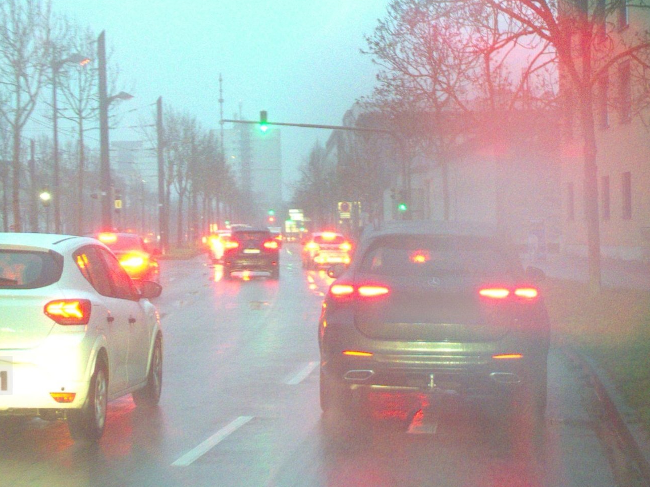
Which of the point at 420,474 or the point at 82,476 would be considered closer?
the point at 82,476

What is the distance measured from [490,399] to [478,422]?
202 millimetres

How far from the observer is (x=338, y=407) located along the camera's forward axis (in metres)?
13.1

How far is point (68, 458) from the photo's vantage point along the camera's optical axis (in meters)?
11.3

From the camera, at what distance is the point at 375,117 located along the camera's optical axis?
1320 centimetres

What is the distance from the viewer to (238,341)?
43.2 ft

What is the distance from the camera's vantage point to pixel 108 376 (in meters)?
11.4

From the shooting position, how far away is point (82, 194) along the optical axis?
37.1ft

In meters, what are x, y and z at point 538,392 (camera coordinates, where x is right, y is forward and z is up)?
(1.61, 13.03, -1.12)

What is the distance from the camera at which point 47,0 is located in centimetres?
4322

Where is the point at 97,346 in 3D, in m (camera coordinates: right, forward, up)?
(-1.52, 11.57, -0.68)

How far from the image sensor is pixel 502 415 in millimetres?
13022

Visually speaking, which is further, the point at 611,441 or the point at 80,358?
the point at 611,441

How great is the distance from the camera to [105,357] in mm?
11561

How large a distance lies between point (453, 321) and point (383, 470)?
1.24 metres

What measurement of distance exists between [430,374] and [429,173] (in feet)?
4.97

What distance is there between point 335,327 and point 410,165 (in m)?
1.36

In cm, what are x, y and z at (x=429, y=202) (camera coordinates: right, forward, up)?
(80, 1312, 31)

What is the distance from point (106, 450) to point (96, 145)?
78.7 inches

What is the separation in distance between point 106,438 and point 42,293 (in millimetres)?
1035

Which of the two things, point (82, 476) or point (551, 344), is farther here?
point (551, 344)
